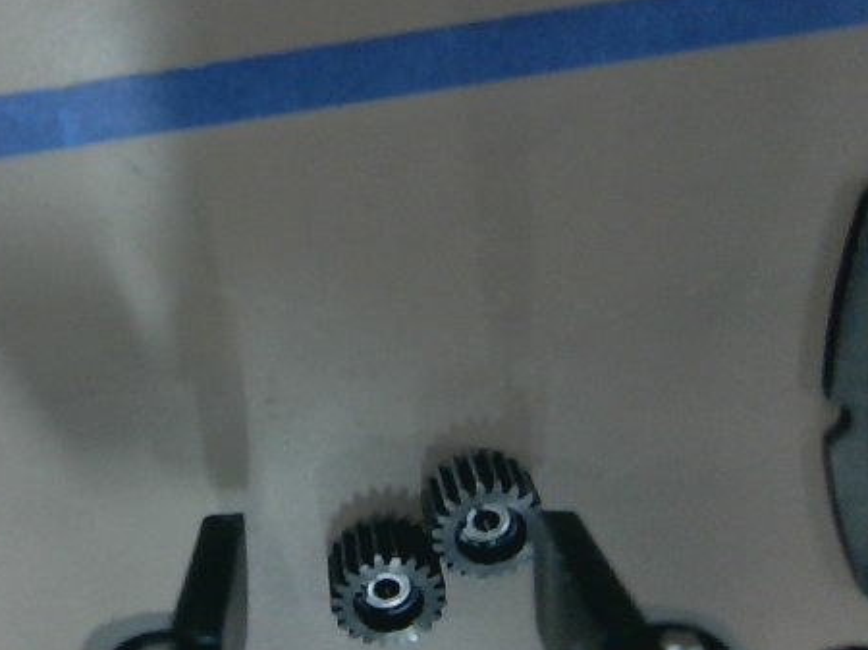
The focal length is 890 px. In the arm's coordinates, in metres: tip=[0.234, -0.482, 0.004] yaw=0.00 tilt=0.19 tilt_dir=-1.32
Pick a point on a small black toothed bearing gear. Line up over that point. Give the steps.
Small black toothed bearing gear: pixel (384, 575)
Spot straight below the gripper: (386, 547)
Gap right in the image ≈ -0.001 m
Gap up in the image ≈ -0.006 m
Image right, in the arm's axes = (cos(yaw), sin(yaw)) = (cos(0.00), sin(0.00)) = (1.000, 0.000)
Image up, in the arm's axes = (-sin(yaw), cos(yaw)) = (0.000, 1.000)
Move = gap right × image right + gap up × image up = -0.001 × (1.000, 0.000) + (-0.006) × (0.000, 1.000) = (-0.001, -0.006) m
Goal = tip + move = (0.234, -0.482) + (-0.001, -0.006) = (0.233, -0.488) m
Length of the move = √((-0.001)² + (-0.006)²) = 0.006 m
Already lined up (within 0.02 m)? 0.006 < 0.02, so yes
